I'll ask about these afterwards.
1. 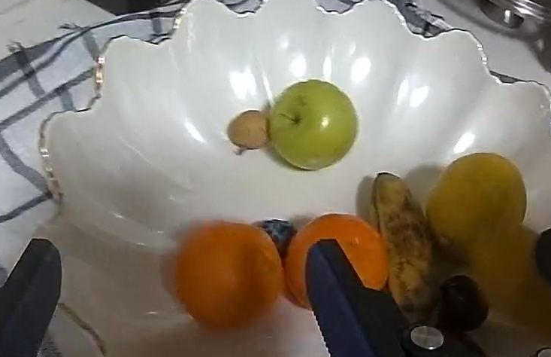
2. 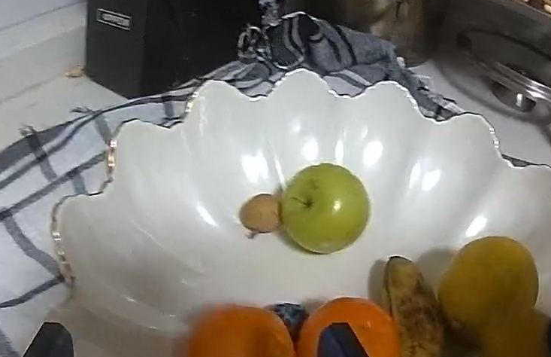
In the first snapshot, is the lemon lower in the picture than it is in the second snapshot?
no
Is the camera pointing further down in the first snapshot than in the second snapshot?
yes
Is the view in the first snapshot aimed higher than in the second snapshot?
no
